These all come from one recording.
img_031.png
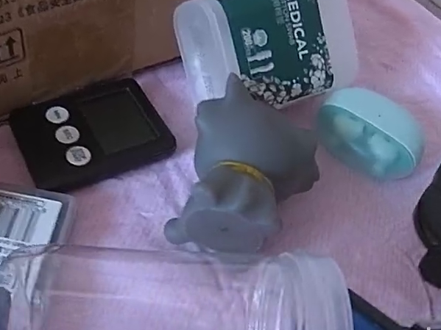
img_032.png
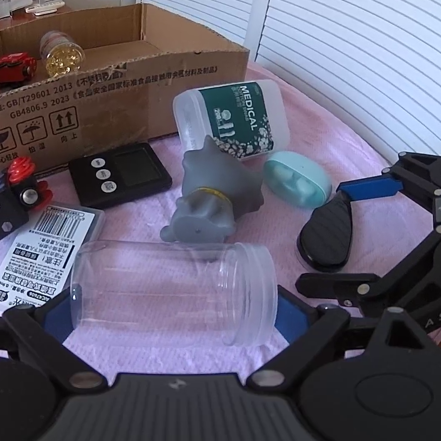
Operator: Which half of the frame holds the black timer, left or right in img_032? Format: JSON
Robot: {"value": "left"}
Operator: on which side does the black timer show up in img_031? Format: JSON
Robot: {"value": "left"}
